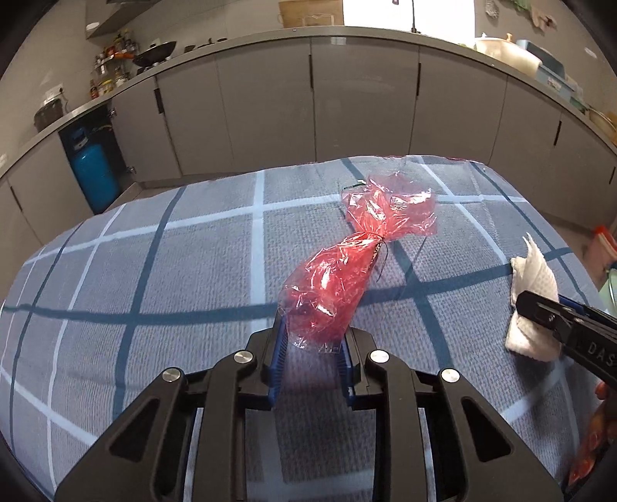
How far would I have to move to get from the red cellophane wrapper @ (347, 270) to the checked tablecloth @ (154, 270) in a straight line (cm)? No need to be exact. Return JSON. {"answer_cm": 16}
What's the 3D distance the spot at pixel (404, 275) to the spot at pixel (160, 355) (cm)? No need to be exact. Return JSON. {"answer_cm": 17}
For this image, determine the depth of the spot at pixel (191, 86). I need it in cm. No need to be exact. Return JSON. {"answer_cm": 83}
I need to know which of the checked tablecloth @ (154, 270) and the red cellophane wrapper @ (347, 270) is farther from the camera. Return JSON. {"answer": "checked tablecloth"}
Estimate the camera's range to the spot at pixel (179, 336). I need it in cm. No need to be exact. Return JSON. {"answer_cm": 13}
Guess how far the spot at pixel (149, 304) is from the lens. I need it in cm. No need to be exact. Return JSON. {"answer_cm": 15}
